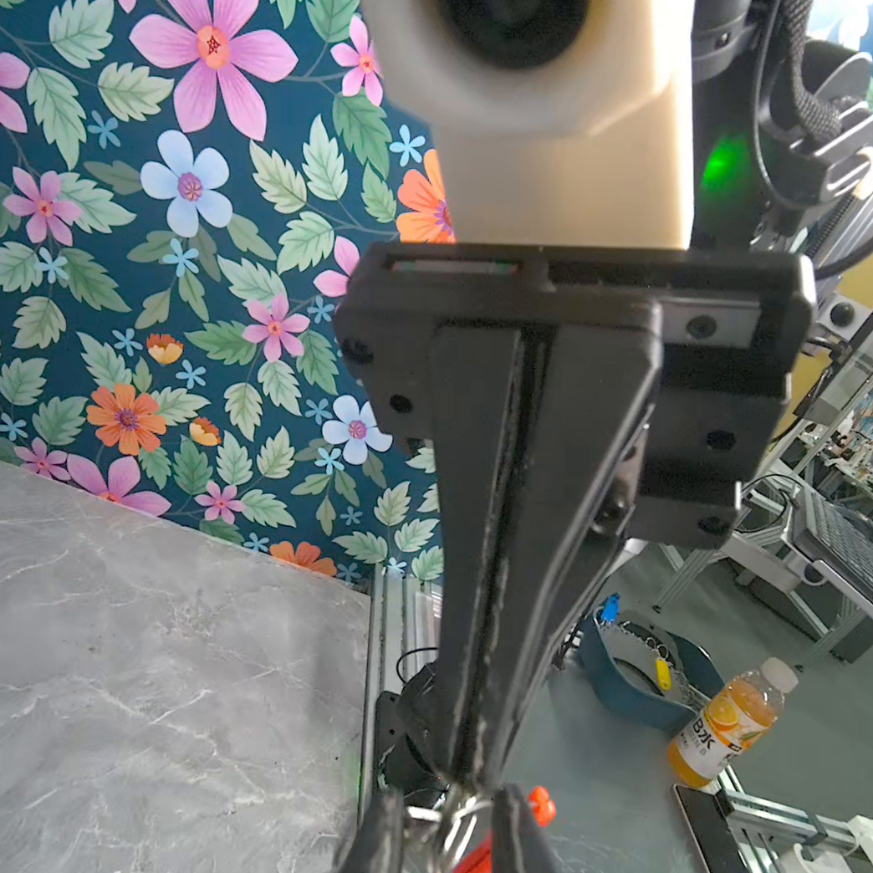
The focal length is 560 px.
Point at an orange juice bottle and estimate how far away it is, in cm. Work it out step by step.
Location: (743, 711)
Edge pixels: (677, 776), (788, 666)
Apparent span = √((788 - 677)² + (776 - 666)²) = 156 px
Real span ≈ 20.3 cm
Distance = focal length × real span / apparent span = 560 × 20.3 / 156 = 72.9 cm
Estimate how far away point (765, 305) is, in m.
0.114
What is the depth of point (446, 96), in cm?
7.4
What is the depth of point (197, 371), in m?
0.667
